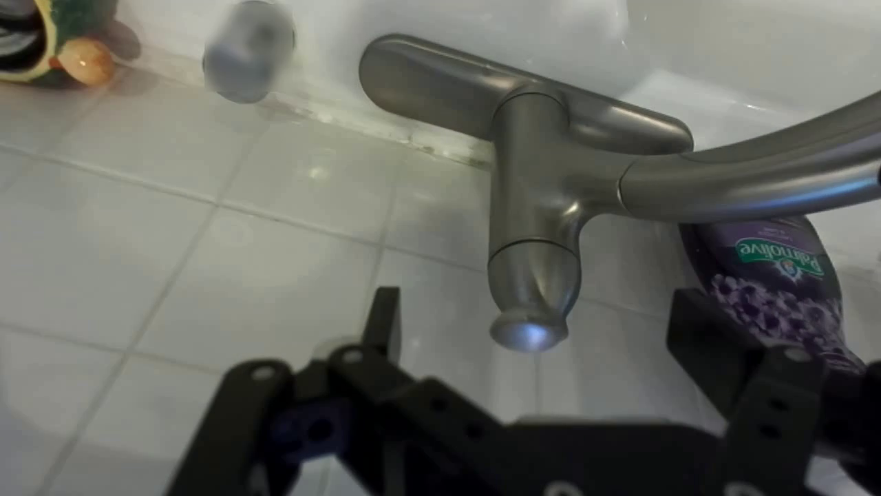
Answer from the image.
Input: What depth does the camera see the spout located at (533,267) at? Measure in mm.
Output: Close to 259 mm.
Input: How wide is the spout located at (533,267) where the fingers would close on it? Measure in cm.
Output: 4.4 cm
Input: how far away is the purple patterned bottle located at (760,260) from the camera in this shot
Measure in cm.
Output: Looks like 32.9 cm.
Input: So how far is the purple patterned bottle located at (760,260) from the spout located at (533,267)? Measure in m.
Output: They're about 0.175 m apart.
